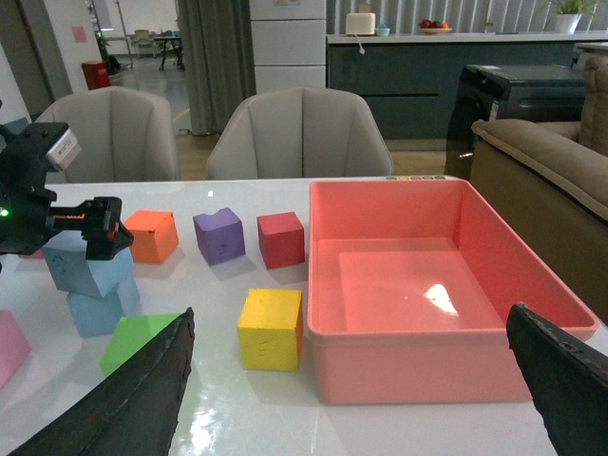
Input: Is the spot at (532, 162) nearer the camera than the spot at (66, 289), or is it the reverse?
Output: the spot at (66, 289)
Input: I need to know which of the spot at (294, 90) and the spot at (541, 271) is farther from the camera.
Output: the spot at (294, 90)
Input: Please report the distance between the lens and the spot at (414, 226). Answer in millimetres.
Output: 619 mm
Input: What distance separates the spot at (370, 223) from the camera (millimetres)?
Output: 616 mm
Input: How much is the distance from the spot at (66, 289) to the spot at (294, 90) (millimetres)?
Output: 816 mm
Input: how far is the spot at (363, 200) from the spot at (414, 226) in real life
Answer in millimetres.
Output: 99 mm
